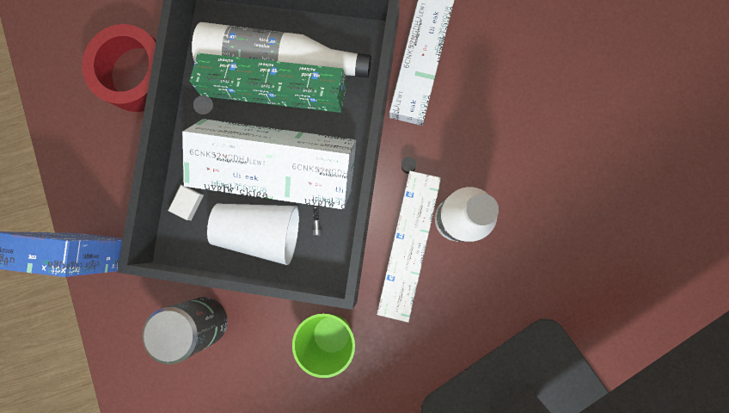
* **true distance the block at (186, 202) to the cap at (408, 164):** 0.30 m
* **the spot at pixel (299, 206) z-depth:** 0.76 m
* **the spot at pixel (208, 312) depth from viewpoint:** 0.70 m
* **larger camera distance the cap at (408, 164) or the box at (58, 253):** the cap
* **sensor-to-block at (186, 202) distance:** 0.75 m
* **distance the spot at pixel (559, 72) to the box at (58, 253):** 0.65 m
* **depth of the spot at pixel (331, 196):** 0.70 m
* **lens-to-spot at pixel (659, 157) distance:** 0.74 m
